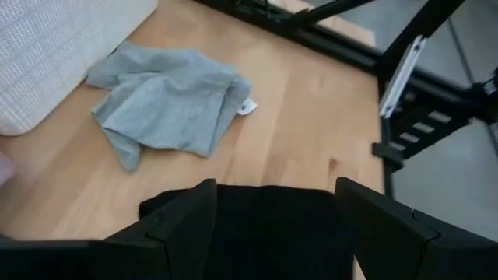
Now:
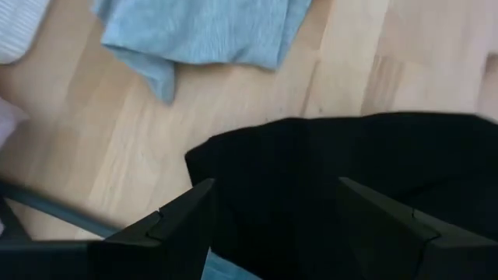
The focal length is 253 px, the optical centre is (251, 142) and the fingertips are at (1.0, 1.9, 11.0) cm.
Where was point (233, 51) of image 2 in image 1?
[182, 143]
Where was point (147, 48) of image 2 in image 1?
[129, 134]
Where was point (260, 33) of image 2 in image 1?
[199, 135]
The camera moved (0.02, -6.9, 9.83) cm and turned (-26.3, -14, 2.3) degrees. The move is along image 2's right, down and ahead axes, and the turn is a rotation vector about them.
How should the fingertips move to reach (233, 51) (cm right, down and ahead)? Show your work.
Same point in image 1: (182, 143)
Lens distortion: small
With the camera's turn undone = (182, 143) rotated by (26.3, 14, -2.3) degrees = (240, 22)
Disparity in y = 22 − 51 = -29 px
Pixels from centre = 22 − 142 = -120 px
Depth = (focal length × move down − pixels from centre × move ahead) / disparity = (253 × (-6.9) − (-120) × 9.83) / (-29) = (-1745.7 − (-1179.6)) / (-29) = -566.1 / (-29) = 19.5 cm
Right of the camera = (x − centre x) × depth / focal length = (233 − 251) × 19.5 / 253 = -1.4 cm
Down from the camera = (y − centre y) × depth / focal length = (51 − 142) × 19.5 / 253 = -7.0 cm
From the fingertips = (right, down, depth) − fingertips = (-1.4, -7.0, 19.5) − (1.0, 1.9, 11.0) = (-2.4, -8.9, 8.5) cm
Between the fingers? no
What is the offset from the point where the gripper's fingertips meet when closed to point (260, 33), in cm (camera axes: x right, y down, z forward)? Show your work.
Same point in image 1: (199, 135)
Lens distortion: small
With the camera's turn undone = (199, 135) rotated by (26.3, 14, -2.3) degrees = (257, 10)
Disparity in y = 10 − 33 = -23 px
Pixels from centre = 10 − 142 = -132 px
Depth = (focal length × move down − pixels from centre × move ahead) / disparity = (253 × (-6.9) − (-132) × 9.83) / (-23) = (-1745.7 − (-1297.56)) / (-23) = -448.14 / (-23) = 19.5 cm
Right of the camera = (x − centre x) × depth / focal length = (260 − 251) × 19.5 / 253 = 0.7 cm
Down from the camera = (y − centre y) × depth / focal length = (33 − 142) × 19.5 / 253 = -8.4 cm
From the fingertips = (right, down, depth) − fingertips = (0.7, -8.4, 19.5) − (1.0, 1.9, 11.0) = (-0.3, -10.3, 8.5) cm
Between the fingers? no
